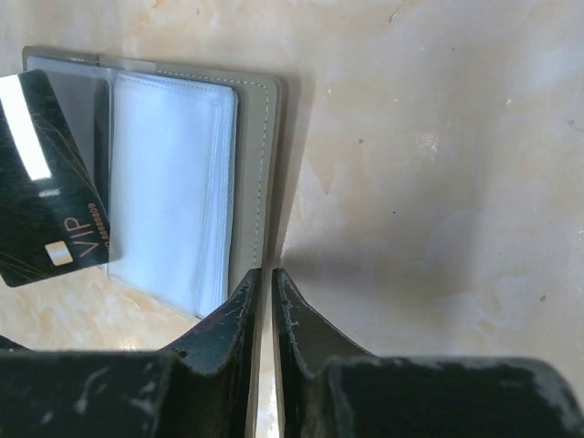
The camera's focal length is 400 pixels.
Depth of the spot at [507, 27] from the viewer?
Approximately 4.2 inches.
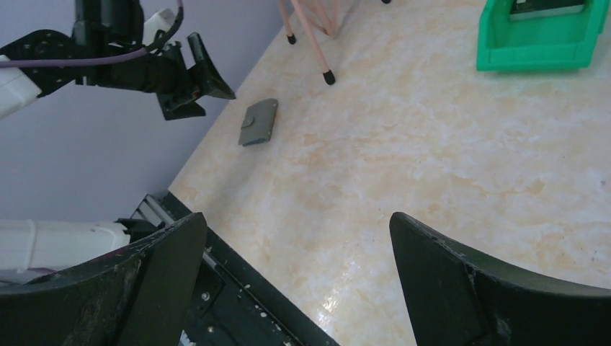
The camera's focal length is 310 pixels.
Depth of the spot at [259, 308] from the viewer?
Approximately 18.4 inches.
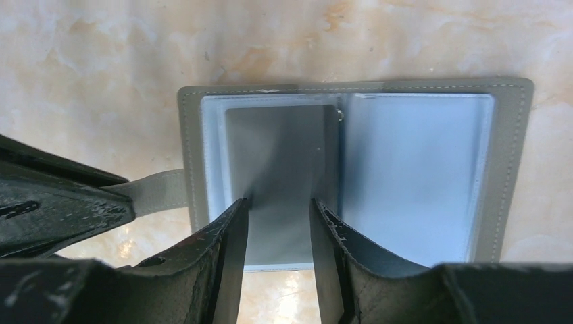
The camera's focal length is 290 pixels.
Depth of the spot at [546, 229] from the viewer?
Approximately 5.4 inches.
